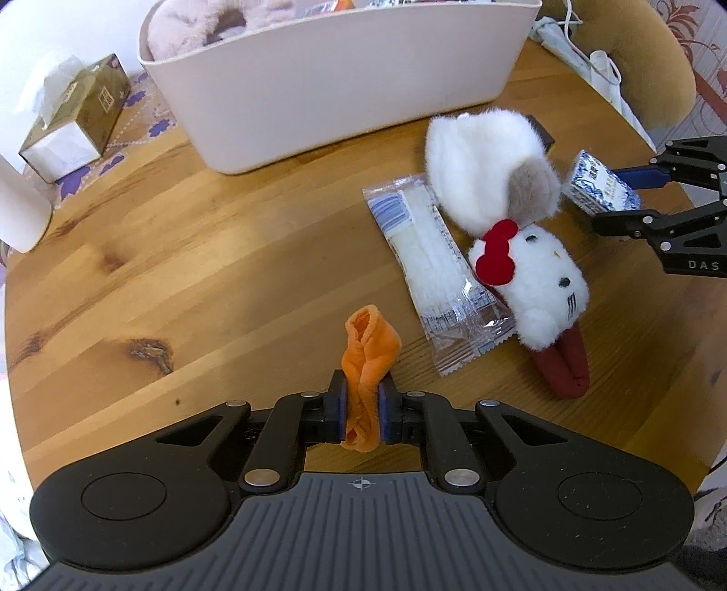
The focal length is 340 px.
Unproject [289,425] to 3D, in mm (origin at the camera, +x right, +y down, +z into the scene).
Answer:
(-19, 31, 83)

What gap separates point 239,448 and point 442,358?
0.135m

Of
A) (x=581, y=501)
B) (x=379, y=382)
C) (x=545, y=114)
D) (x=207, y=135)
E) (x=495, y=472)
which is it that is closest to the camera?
(x=581, y=501)

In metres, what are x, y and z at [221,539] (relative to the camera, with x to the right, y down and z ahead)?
(-0.024, 0.039, 0.043)

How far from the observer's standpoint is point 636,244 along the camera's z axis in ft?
0.699

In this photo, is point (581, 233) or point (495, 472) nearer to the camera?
point (495, 472)

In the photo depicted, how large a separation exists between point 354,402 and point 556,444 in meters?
0.074

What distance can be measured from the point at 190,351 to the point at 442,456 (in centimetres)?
18.1

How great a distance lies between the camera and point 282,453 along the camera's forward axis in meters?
0.070

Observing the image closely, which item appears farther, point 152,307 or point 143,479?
point 152,307

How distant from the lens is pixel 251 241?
0.218 m

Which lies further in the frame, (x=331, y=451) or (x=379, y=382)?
(x=331, y=451)

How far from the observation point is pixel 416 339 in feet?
0.638

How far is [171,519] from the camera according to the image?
4.4cm

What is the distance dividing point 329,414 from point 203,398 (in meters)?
0.125

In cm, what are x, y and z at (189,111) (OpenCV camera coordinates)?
(-10.0, -11.3, 15.3)

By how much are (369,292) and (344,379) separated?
0.090 meters

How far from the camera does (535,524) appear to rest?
4.4 cm

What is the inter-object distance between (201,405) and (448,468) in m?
0.168

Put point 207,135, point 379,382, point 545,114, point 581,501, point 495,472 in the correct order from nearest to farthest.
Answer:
1. point 581,501
2. point 495,472
3. point 379,382
4. point 207,135
5. point 545,114

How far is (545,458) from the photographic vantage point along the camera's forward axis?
2.46 inches

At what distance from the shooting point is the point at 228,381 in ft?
0.617

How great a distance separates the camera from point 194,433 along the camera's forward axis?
81 millimetres
